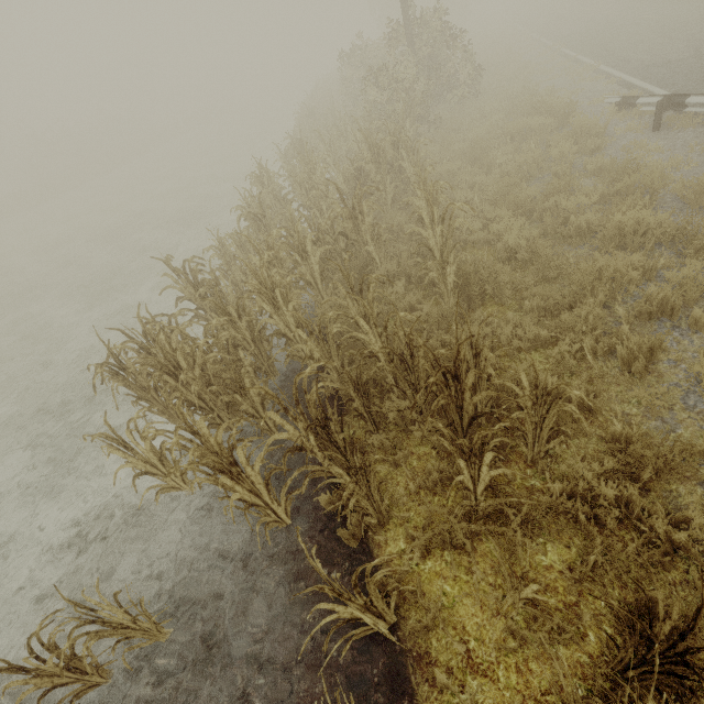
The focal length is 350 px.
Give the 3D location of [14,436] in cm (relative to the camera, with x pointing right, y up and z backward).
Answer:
(-687, -172, -718)

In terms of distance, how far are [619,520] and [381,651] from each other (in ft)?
7.72

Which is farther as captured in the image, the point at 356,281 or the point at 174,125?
the point at 174,125

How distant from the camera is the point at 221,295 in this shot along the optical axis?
6.26 m

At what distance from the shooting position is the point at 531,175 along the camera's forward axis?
8.48 metres

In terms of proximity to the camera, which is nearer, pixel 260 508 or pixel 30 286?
pixel 260 508

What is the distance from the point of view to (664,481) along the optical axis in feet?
10.5

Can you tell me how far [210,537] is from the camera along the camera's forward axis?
425 cm

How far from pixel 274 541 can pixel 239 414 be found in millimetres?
2027

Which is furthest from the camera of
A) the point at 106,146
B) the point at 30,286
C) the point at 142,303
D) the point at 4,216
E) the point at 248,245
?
the point at 106,146

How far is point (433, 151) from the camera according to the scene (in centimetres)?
1077

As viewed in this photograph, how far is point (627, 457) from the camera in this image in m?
3.15

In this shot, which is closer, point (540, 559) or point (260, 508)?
point (540, 559)

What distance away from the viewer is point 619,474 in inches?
124

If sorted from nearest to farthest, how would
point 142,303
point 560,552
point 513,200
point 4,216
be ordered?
point 560,552
point 513,200
point 142,303
point 4,216

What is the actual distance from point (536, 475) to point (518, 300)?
2978 mm

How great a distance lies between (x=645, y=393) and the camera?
3.46 meters

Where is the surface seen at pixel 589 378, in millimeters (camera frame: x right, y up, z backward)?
(2838, -323, -4215)

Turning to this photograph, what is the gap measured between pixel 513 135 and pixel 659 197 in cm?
567

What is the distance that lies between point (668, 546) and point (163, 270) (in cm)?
1336

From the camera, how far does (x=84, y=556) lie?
464 centimetres
